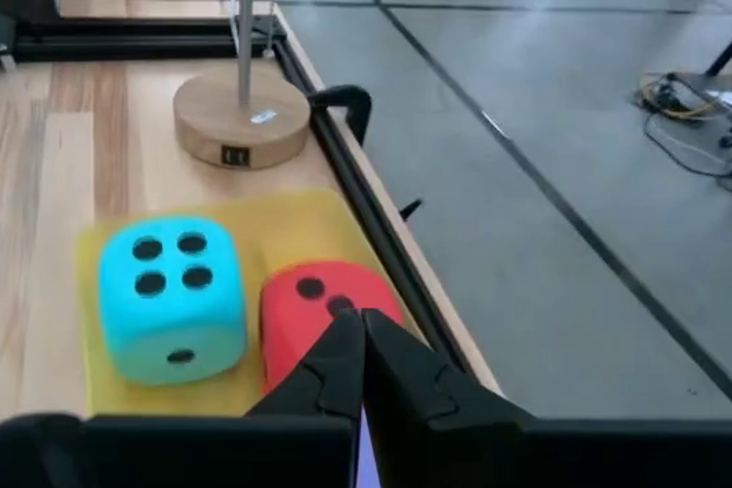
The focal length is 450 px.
**Width of the cyan die @ [172, 283] please. In cm, please.**
8

**Ranking the yellow tray and the red die @ [324, 287] by distance from the camera, which comes out farther?**
yellow tray

**What distance separates the cyan die @ [172, 283] from the camera in cm?**
25

